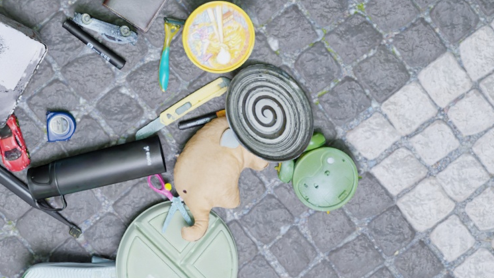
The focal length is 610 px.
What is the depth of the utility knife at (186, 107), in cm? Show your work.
Edge pixels: (135, 134), (229, 80)
Physical size parallel to the image plane ≈ 19.8 cm
Apparent size = √((229 − 135)² + (134 − 80)²) = 108 px
Depth = focal length × physical size ÷ apparent size = 610 × 19.8 ÷ 108 = 111.8 cm
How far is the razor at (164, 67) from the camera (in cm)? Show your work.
Edge pixels: (172, 17), (165, 91)
Physical size parallel to the image plane ≈ 13.2 cm
Apparent size = √((172 − 165)² + (91 − 17)²) = 74 px
Depth = focal length × physical size ÷ apparent size = 610 × 13.2 ÷ 74 = 108.8 cm
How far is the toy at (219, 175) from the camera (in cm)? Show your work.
Edge pixels: (183, 238), (265, 160)
Physical size parallel to the image plane ≈ 20.1 cm
Apparent size = √((265 − 183)² + (238 − 160)²) = 113 px
Depth = focal length × physical size ÷ apparent size = 610 × 20.1 ÷ 113 = 108.5 cm
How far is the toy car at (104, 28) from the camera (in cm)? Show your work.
Edge pixels: (72, 18), (138, 38)
Physical size parallel to the image plane ≈ 12.2 cm
Apparent size = √((138 − 72)² + (38 − 18)²) = 69 px
Depth = focal length × physical size ÷ apparent size = 610 × 12.2 ÷ 69 = 107.9 cm
